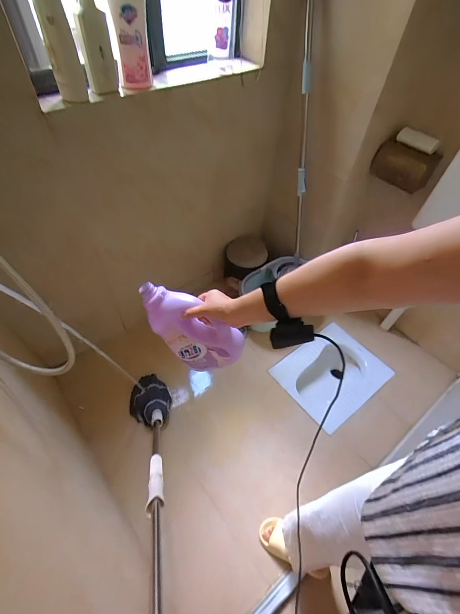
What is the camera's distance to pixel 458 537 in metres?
0.208

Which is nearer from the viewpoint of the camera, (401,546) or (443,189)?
(401,546)

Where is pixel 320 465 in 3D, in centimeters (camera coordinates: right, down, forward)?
(37.8, 66.5, 119.9)

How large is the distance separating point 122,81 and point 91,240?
54.1 cm

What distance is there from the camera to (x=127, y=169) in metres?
1.170

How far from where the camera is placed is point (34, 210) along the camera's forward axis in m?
1.027

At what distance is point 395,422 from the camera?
4.478 ft

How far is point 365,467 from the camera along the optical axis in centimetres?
120.9

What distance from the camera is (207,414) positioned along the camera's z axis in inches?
52.37

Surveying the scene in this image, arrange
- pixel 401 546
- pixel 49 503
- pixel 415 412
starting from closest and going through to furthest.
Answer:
pixel 401 546 → pixel 49 503 → pixel 415 412

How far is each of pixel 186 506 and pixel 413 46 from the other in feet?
5.406

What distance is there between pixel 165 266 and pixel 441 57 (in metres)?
1.230

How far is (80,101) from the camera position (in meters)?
0.925

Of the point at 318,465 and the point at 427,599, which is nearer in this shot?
the point at 427,599

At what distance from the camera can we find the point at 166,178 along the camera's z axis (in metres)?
1.279

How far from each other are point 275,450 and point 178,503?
457mm

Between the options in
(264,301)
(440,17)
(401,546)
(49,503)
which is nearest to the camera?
(401,546)

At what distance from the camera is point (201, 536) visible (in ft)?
3.302

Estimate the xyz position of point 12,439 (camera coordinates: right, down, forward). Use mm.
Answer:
(-410, 250, 531)

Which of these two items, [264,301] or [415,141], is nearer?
[264,301]

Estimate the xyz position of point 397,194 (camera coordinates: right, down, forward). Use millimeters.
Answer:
(689, -453, 1304)

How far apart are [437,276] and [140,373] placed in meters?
1.383

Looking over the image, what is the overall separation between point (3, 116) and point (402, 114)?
1.221 metres
